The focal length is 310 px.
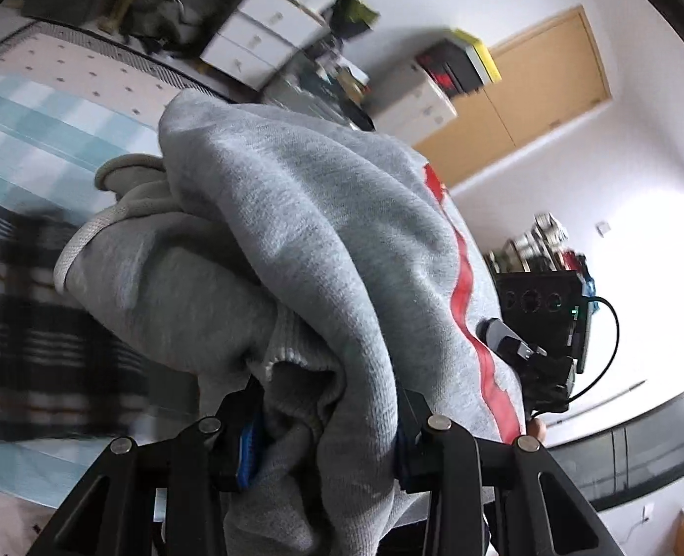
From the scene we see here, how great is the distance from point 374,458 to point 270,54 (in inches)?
59.92

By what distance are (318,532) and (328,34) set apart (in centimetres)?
175.0

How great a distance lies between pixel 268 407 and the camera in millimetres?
89

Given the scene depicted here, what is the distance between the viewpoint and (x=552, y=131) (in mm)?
1859

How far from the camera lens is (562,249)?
148.0 cm

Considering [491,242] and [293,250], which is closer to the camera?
[293,250]

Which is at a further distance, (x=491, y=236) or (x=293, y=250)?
(x=491, y=236)

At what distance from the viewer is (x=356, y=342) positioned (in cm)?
8.2

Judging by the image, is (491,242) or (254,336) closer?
(254,336)

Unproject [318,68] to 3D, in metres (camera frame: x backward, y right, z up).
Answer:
(-1.037, -0.083, 0.862)

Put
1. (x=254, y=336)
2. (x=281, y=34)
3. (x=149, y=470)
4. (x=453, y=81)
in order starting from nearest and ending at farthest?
(x=149, y=470)
(x=254, y=336)
(x=281, y=34)
(x=453, y=81)

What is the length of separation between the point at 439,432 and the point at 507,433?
0.078 m

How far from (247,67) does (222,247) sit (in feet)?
4.840

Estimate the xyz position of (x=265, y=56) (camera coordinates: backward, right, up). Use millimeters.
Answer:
(-1101, -332, 1024)

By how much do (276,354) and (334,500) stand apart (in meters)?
0.050

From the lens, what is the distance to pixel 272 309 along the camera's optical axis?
3.81 inches

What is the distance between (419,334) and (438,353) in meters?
0.010

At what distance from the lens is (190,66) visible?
1086 mm

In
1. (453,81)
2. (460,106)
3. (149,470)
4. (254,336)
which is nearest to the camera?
(149,470)

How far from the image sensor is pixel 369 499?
0.074 m

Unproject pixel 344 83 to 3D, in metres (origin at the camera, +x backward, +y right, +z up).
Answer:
(-1.193, 0.024, 0.888)

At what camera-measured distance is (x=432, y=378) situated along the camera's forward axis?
0.336ft

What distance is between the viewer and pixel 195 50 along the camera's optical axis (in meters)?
1.069
